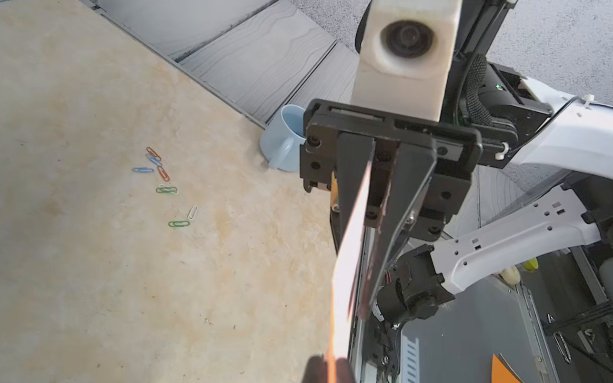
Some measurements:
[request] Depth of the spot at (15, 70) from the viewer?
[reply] Roughly 46.1 centimeters
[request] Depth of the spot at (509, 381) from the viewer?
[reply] Roughly 64.9 centimeters
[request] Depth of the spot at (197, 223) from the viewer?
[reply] Roughly 47.8 centimeters
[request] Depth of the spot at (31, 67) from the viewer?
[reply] Roughly 47.7 centimeters
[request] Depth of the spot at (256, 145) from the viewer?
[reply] Roughly 64.5 centimeters
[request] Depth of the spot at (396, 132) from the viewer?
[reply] Roughly 16.7 centimeters
